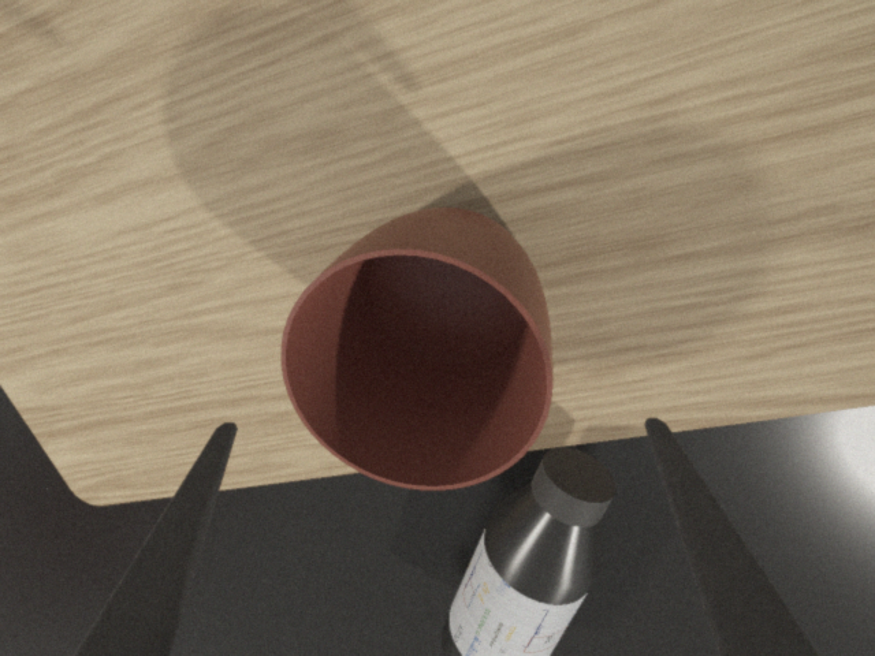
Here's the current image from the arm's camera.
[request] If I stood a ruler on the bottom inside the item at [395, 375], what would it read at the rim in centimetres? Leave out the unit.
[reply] 6.8
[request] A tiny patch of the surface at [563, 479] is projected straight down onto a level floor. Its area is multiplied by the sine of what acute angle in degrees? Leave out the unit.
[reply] 0
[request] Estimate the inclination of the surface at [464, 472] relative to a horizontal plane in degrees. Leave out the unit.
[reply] 90
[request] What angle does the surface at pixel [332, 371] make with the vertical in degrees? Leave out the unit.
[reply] 2
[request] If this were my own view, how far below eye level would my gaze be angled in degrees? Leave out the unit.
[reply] 62
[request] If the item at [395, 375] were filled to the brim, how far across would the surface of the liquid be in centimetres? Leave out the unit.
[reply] 7.6
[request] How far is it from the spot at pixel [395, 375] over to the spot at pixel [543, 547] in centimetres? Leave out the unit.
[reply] 8.7
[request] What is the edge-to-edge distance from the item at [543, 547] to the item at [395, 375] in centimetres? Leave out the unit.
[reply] 3.5
